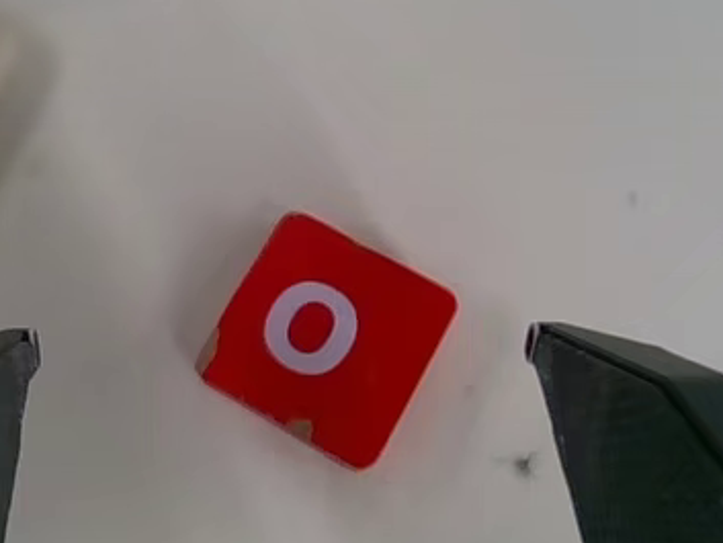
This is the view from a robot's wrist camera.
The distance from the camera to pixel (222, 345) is 15 centimeters.
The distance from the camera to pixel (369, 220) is 17 centimeters.
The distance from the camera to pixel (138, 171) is 17 centimeters.
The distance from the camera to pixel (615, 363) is 9 centimeters.
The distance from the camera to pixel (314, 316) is 15 centimeters.
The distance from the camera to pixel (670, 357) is 9 centimeters.
